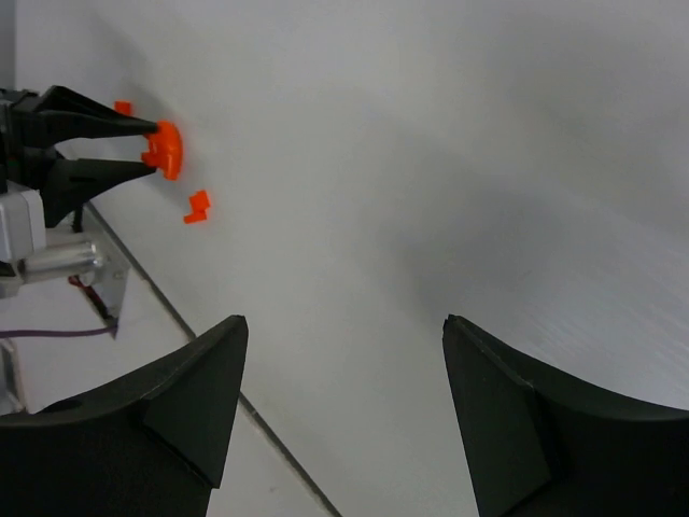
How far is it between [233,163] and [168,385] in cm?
28.9

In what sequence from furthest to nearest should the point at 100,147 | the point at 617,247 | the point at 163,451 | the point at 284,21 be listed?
1. the point at 100,147
2. the point at 284,21
3. the point at 617,247
4. the point at 163,451

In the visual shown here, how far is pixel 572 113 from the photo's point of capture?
0.198 metres

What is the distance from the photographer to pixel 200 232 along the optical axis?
39.6cm

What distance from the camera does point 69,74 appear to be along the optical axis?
49.3 centimetres

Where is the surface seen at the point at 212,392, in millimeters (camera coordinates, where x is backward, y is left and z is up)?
(-112, 37, -34)

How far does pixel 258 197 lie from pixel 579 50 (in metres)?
0.236

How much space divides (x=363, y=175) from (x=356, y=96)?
4.9 cm

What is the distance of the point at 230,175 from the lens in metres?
0.354

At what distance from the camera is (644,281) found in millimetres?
194

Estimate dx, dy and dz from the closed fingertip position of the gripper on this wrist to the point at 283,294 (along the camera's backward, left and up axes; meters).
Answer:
(-0.194, 0.053, -0.003)

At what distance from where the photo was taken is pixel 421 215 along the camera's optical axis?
25.5cm

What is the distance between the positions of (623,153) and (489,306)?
0.101 metres

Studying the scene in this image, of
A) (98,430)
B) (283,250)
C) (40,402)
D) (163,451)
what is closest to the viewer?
(98,430)

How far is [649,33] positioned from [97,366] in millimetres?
696

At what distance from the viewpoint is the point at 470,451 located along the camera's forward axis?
0.120 metres

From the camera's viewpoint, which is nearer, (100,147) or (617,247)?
(617,247)

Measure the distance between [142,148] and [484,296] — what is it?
36.9 centimetres

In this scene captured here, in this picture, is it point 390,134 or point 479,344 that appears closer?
point 479,344

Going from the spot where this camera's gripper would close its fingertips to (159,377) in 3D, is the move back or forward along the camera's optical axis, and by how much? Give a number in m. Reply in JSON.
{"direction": "back", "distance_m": 0.058}

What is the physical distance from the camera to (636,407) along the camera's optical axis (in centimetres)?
7.0

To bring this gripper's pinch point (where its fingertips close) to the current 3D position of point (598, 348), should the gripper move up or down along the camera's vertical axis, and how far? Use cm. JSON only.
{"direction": "down", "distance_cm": 2.1}

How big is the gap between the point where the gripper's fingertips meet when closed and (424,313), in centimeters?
12.9

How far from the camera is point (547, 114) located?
20.4 cm

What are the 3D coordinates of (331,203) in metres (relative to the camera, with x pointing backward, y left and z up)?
(-0.295, 0.015, 0.042)

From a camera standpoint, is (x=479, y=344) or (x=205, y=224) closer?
(x=479, y=344)

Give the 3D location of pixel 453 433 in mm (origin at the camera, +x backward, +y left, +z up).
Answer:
(-272, -65, -109)
